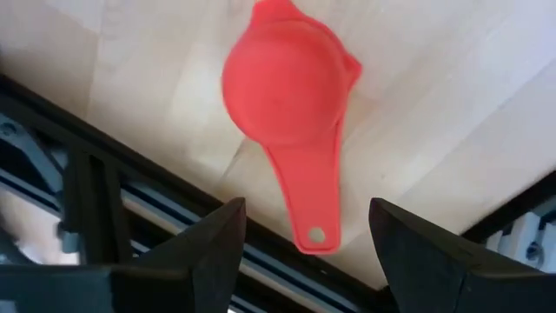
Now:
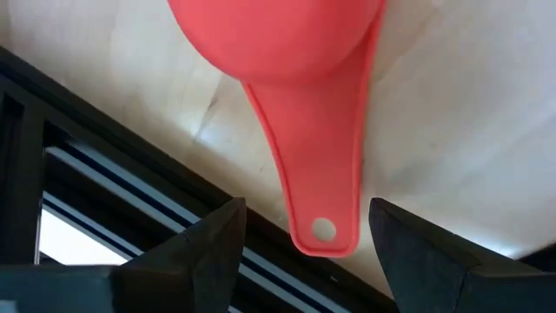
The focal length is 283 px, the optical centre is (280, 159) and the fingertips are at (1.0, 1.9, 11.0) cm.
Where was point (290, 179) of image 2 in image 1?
[292, 201]
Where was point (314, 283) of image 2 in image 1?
[312, 276]
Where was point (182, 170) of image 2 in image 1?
[210, 199]
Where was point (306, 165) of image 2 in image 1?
[303, 192]
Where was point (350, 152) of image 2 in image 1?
[332, 182]
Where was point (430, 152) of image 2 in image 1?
[381, 181]
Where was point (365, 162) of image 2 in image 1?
[342, 188]
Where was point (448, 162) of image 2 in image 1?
[392, 187]
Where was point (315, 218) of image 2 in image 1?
[311, 227]
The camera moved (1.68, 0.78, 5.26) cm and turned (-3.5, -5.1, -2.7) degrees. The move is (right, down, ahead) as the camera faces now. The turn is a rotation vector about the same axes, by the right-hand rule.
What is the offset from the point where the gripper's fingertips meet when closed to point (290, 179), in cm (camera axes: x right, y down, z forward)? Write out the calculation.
Same point in image 1: (292, 201)
Lens distortion: small
With the camera's turn undone = (292, 201) rotated by (3.5, 5.1, 2.7) degrees = (316, 185)
Disparity in x = 316 - 290 = 26 px
Pixels from centre = 316 - 280 = 36 px
Depth = (focal length * move right - pixels from centre * move ahead) / disparity = (283 * 1.68 - 36 * 5.26) / 26 = (475.44 - 189.36) / 26 = 286.08 / 26 = 11.0 cm
Right of the camera = (x - centre x) * depth / focal length = (290 - 280) * 11.0 / 283 = 0.4 cm
Down from the camera = (y - centre y) * depth / focal length = (179 - 159) * 11.0 / 283 = 0.8 cm
From the fingertips = (right, down, depth) - fingertips = (0.4, 0.8, 11.0) - (1.0, 1.9, 11.0) = (-0.6, -1.1, 0.0) cm
Is that point where the fingertips would close? maybe
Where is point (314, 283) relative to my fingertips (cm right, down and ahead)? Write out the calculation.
Same point in image 1: (312, 276)
Lens distortion: small
With the camera's turn undone = (312, 276) rotated by (3.5, 5.1, 2.7) degrees = (332, 260)
Disparity in y = 260 - 283 = -23 px
Pixels from centre = 260 - 159 = 101 px
Depth = (focal length * move down - pixels from centre * move ahead) / disparity = (283 * 0.78 - 101 * 5.26) / (-23) = (220.74 - 531.26) / (-23) = -310.52 / (-23) = 13.5 cm
Right of the camera = (x - centre x) * depth / focal length = (314 - 280) * 13.5 / 283 = 1.6 cm
Down from the camera = (y - centre y) * depth / focal length = (283 - 159) * 13.5 / 283 = 5.9 cm
From the fingertips = (right, down, depth) - fingertips = (1.6, 5.9, 13.5) - (1.0, 1.9, 11.0) = (0.6, 4.0, 2.5) cm
Is that point where the fingertips would close? no
